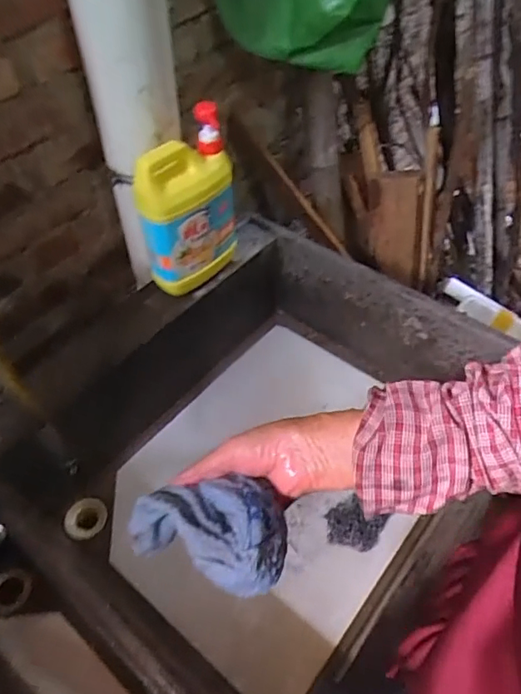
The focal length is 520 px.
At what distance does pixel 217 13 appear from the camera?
2.396 ft

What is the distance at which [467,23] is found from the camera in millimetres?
1460

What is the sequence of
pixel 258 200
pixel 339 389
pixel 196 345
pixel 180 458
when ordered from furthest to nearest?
pixel 258 200, pixel 196 345, pixel 339 389, pixel 180 458

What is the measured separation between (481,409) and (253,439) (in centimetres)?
16.4

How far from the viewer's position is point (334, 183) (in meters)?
1.02

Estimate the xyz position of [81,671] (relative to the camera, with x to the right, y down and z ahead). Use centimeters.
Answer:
(-21.1, 38.1, 61.2)

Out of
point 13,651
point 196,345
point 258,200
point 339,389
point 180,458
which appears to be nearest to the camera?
point 13,651

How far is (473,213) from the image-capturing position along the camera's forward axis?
1.23m

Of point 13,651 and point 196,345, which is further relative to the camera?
point 196,345

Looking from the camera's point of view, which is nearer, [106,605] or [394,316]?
[106,605]

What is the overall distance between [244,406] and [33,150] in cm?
45.6

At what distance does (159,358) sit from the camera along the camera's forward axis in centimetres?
101.7

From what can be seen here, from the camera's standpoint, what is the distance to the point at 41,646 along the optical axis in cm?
62.8

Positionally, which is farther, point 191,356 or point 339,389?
point 191,356

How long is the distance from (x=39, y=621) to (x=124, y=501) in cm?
17.6

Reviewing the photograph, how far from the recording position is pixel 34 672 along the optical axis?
0.61m

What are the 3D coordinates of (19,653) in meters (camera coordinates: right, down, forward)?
(-0.287, 0.365, 0.622)

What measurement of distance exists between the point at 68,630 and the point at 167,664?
0.21 meters

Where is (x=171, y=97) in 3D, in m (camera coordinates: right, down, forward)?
(-0.107, -0.300, 0.628)

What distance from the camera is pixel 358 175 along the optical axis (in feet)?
3.71

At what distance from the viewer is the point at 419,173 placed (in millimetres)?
1069

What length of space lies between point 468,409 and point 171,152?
0.46 metres

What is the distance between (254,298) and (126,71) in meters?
0.44
